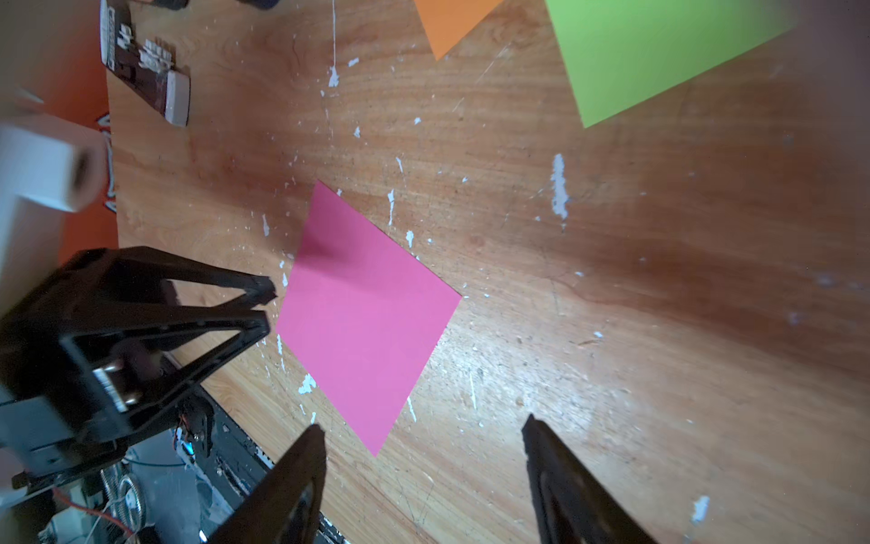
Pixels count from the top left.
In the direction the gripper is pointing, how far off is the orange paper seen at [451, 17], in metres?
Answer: 0.14 m
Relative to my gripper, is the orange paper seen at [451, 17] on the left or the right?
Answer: right
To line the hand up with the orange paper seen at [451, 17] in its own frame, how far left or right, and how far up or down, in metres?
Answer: right by 0.01 m, up by 0.13 m
